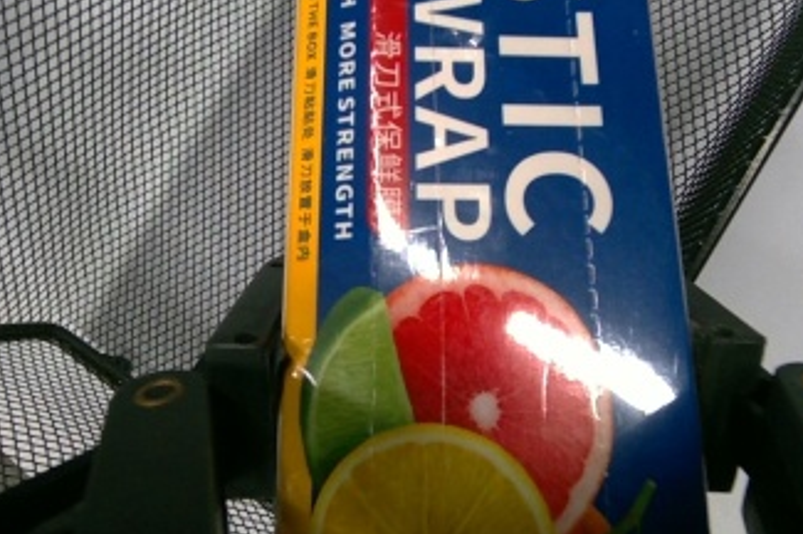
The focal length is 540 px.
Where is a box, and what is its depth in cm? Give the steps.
Position in the image: (490, 423)
Endpoints: (287, 245), (675, 245)
Span in the image = 675 - 287 = 388 px
True span ≈ 5.6 cm
Depth = focal length × true span / span in the image = 540 × 5.6 / 388 = 7.8 cm
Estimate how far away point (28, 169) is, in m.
0.22
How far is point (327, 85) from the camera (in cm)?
8.4
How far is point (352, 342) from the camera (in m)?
0.07
